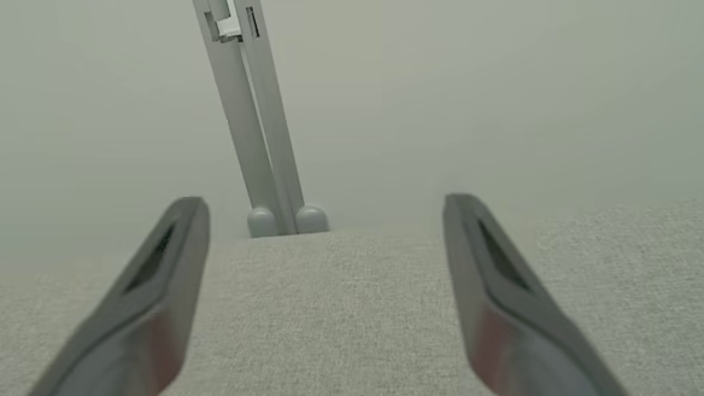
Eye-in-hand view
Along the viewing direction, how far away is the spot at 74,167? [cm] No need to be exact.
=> 81 centimeters
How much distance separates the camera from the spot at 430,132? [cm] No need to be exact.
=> 73 centimeters
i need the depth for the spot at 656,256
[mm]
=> 384 millimeters
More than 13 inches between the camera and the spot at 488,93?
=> yes
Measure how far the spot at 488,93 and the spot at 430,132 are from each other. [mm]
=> 81 millimeters
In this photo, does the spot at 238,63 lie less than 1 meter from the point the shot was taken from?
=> yes
